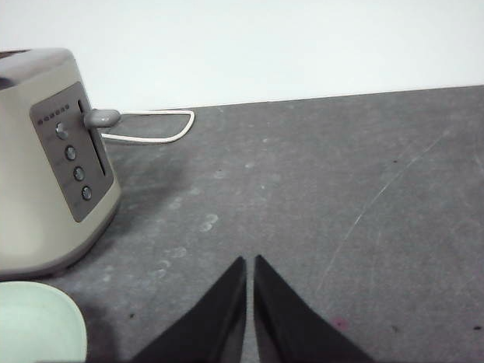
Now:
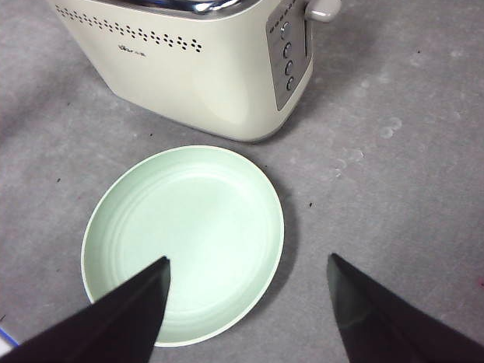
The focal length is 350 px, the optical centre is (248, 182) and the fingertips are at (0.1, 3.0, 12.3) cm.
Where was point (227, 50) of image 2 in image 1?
out of view
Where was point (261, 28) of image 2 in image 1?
[24, 113]
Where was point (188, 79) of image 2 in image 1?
out of view
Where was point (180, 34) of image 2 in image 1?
out of view
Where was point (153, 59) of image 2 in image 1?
out of view
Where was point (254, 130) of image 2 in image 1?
[52, 252]
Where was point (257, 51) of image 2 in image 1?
[26, 141]
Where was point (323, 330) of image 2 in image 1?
out of view
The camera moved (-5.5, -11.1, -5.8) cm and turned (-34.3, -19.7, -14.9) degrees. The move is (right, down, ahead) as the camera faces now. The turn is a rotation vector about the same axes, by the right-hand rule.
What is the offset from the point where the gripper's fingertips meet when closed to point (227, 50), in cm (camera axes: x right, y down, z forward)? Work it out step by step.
In image 1: out of view, so can't triangulate
Depth by eye ≈ 28.0 cm
Right of the camera = (x − centre x) × depth ÷ focal length = (227 − 248) × 28.0 ÷ 350 = -1.7 cm
Down from the camera = (y − centre y) × depth ÷ focal length = (50 − 182) × 28.0 ÷ 350 = -10.6 cm
Offset = (right, down, depth) − fingertips = (-1.7, -10.6, 28.0) − (0.1, 3.0, 12.3) = (-1.8, -13.6, 15.7) cm
Between the fingers? no
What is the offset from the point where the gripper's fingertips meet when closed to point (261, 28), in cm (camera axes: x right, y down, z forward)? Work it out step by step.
In image 1: (24, 113)
Lens distortion: small
With the camera's turn undone = (24, 113) rotated by (34.3, 19.7, 14.9) degrees = (175, -196)
Shift in y = -196 − 28 = -224 px
Pixels from centre = -196 − 182 = -378 px
Depth = (focal length × move down − pixels from centre × move ahead) ÷ shift = (350 × (-11.1) − (-378) × (-5.8)) ÷ (-224) = (-3885 − 2192.4) ÷ (-224) = -6077.4 ÷ (-224) = 27.1 cm
Right of the camera = (x − centre x) × depth ÷ focal length = (261 − 248) × 27.1 ÷ 350 = 1.0 cm
Down from the camera = (y − centre y) × depth ÷ focal length = (28 − 182) × 27.1 ÷ 350 = -11.9 cm
Offset = (right, down, depth) − fingertips = (1.0, -11.9, 27.1) − (0.1, 3.0, 12.3) = (0.9, -14.9, 14.8) cm
Between the fingers? no
